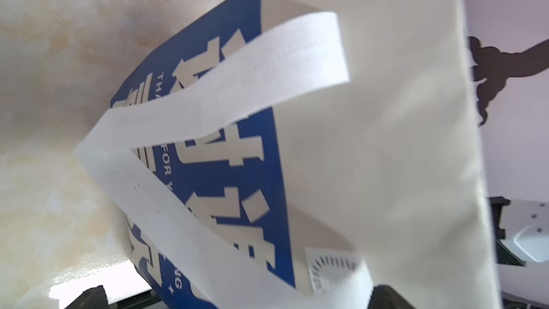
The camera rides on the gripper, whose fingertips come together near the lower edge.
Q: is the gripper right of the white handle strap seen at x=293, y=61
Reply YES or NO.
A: NO
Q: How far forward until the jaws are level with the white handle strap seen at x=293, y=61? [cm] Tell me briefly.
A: Approx. 3.7 centimeters.
